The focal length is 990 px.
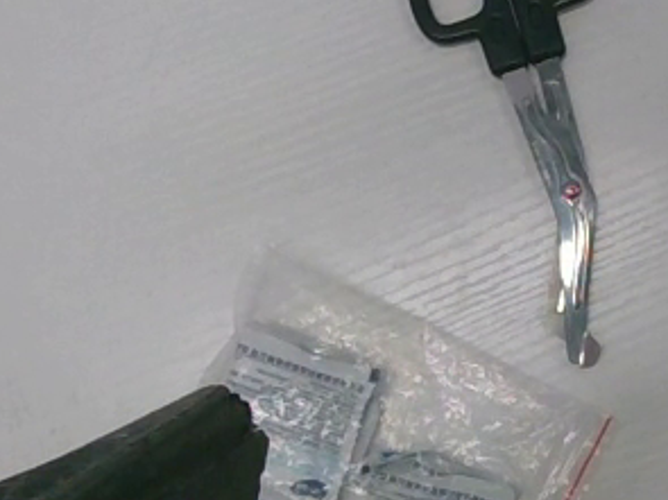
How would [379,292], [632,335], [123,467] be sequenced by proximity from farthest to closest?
[379,292] → [632,335] → [123,467]

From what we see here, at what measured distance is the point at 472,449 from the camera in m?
0.308

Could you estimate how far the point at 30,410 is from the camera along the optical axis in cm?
34.8

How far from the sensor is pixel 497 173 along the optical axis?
316mm

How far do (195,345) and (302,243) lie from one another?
0.048m

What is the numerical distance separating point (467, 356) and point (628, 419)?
5.5 cm

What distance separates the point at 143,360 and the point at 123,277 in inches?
1.11

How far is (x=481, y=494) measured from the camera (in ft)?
1.000

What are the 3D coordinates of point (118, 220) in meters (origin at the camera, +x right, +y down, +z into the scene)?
(-0.067, -0.009, 0.347)

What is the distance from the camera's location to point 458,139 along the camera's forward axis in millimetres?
321

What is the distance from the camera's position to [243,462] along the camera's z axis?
14.8 centimetres

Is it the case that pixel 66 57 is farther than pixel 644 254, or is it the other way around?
pixel 66 57

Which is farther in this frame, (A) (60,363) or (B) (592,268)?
(A) (60,363)

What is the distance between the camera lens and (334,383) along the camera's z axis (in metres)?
0.316

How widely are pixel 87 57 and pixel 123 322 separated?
0.089m

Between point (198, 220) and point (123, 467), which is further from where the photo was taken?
point (198, 220)

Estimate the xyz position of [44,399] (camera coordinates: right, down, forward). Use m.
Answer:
(-0.091, 0.049, 0.347)

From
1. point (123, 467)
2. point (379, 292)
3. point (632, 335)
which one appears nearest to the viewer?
point (123, 467)

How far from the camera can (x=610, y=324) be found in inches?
11.87

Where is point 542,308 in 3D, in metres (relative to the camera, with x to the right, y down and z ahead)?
(0.066, 0.019, 0.308)

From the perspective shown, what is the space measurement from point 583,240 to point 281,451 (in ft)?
0.379

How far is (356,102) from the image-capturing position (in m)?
0.331

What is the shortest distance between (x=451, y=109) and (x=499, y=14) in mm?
34
